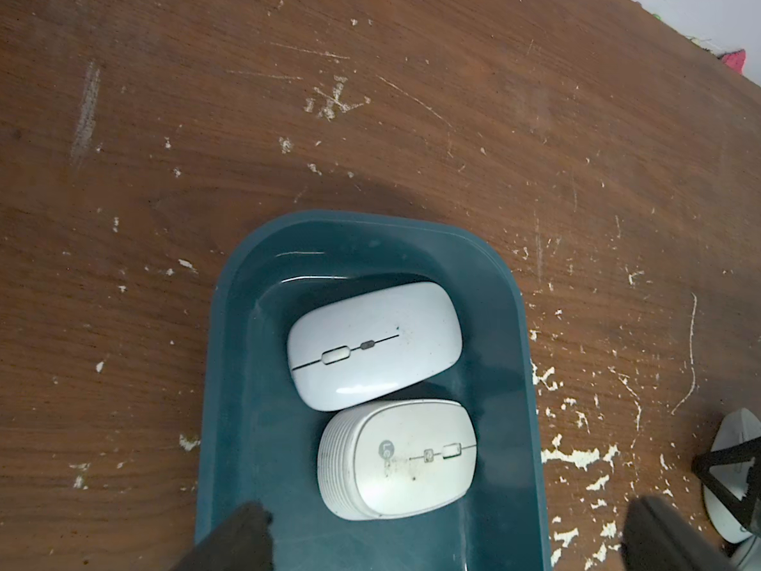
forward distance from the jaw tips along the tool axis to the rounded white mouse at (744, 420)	0.227 metres.
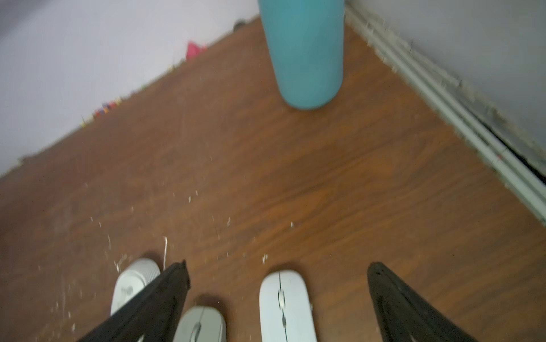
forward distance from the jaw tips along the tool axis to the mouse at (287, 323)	0.051 metres.
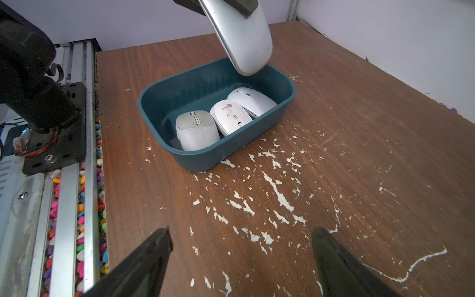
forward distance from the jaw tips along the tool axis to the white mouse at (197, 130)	0.170 metres.
